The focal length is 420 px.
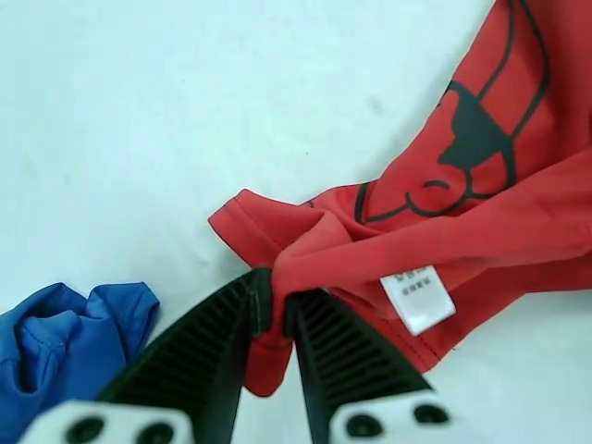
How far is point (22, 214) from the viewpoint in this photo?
0.302m

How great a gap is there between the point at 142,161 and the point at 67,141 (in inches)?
2.73

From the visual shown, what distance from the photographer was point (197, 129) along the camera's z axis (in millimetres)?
254

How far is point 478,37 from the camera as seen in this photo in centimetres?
19.6

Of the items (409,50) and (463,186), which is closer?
(463,186)

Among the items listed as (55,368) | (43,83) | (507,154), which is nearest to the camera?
(507,154)

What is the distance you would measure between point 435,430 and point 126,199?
0.798 ft

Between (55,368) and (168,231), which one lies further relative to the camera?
(168,231)

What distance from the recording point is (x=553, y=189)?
154 millimetres

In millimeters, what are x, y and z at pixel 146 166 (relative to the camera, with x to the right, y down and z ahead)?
(-95, -35, 265)

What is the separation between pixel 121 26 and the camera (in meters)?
0.287

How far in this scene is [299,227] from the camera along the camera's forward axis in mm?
185

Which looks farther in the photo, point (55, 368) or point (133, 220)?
point (133, 220)

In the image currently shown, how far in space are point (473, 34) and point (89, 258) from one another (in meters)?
0.259

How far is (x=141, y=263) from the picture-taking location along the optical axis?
0.850 feet

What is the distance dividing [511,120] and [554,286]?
70 millimetres

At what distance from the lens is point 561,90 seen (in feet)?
0.551

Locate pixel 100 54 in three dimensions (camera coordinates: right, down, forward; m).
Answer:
(-0.136, -0.116, 0.291)

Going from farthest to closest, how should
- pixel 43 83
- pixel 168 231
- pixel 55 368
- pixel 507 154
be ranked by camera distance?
1. pixel 43 83
2. pixel 168 231
3. pixel 55 368
4. pixel 507 154

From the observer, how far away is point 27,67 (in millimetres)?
318

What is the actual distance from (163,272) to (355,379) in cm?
19.0

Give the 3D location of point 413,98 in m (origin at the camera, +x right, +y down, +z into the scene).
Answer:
(0.058, -0.062, 0.209)

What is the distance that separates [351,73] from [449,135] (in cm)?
6.8
